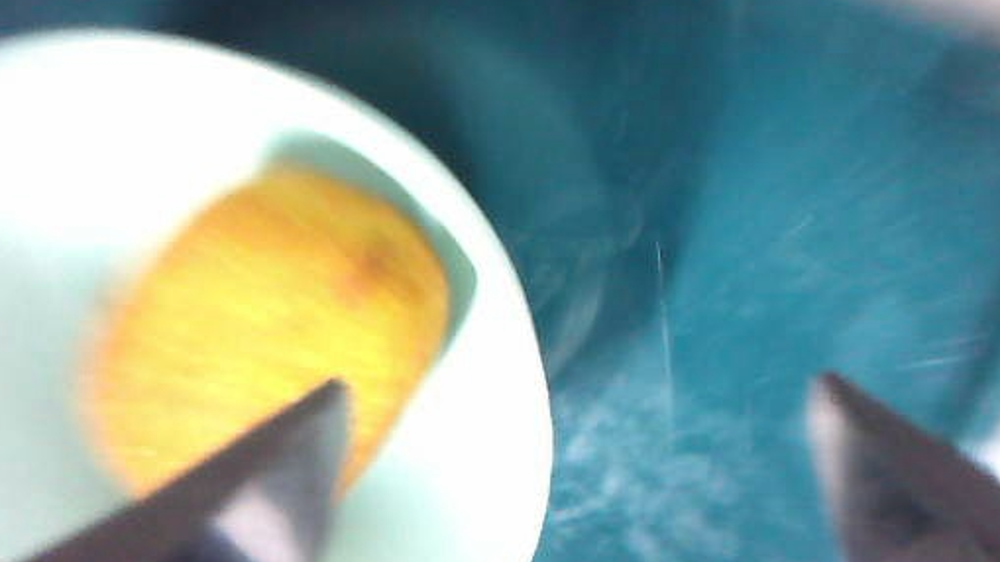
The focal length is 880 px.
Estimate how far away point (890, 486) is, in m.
0.095
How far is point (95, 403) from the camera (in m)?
0.161
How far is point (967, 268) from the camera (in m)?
0.181
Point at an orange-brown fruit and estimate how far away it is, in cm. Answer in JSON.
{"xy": [301, 283], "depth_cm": 15.2}
